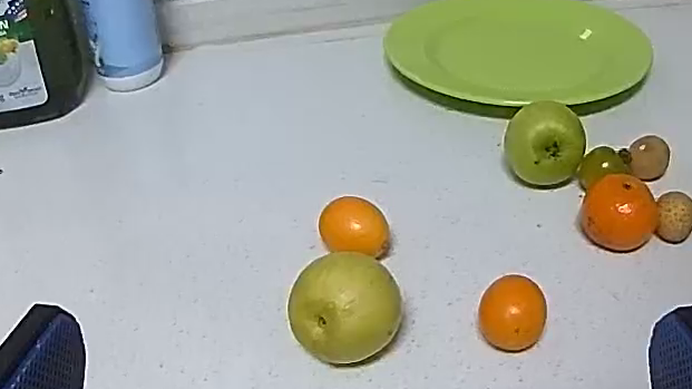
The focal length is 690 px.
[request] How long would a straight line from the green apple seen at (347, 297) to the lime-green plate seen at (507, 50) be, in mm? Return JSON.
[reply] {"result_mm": 345}
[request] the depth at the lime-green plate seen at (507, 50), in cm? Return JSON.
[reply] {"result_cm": 57.3}
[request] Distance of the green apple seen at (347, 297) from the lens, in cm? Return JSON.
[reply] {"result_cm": 28.1}
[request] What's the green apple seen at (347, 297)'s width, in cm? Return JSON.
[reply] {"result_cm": 4.9}
